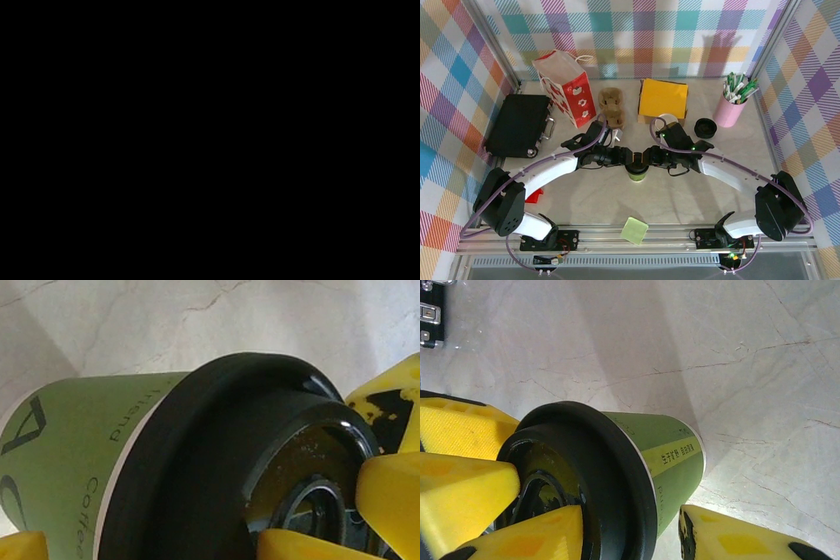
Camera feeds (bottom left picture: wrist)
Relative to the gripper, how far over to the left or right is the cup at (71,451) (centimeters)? Close to 2.1 cm left.
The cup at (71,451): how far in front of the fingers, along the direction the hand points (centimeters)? I'd say 3.7 cm.
